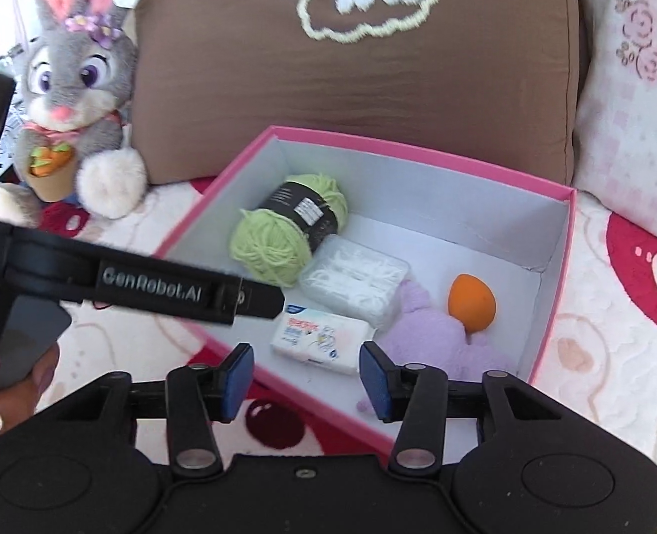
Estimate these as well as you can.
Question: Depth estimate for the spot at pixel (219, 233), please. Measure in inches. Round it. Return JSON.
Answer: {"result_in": 13}

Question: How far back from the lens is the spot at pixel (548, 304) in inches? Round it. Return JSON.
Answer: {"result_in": 8}

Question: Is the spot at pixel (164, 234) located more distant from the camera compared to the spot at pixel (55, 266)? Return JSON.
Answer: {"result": true}

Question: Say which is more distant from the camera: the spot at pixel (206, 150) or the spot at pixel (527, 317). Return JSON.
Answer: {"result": "spot at pixel (206, 150)"}

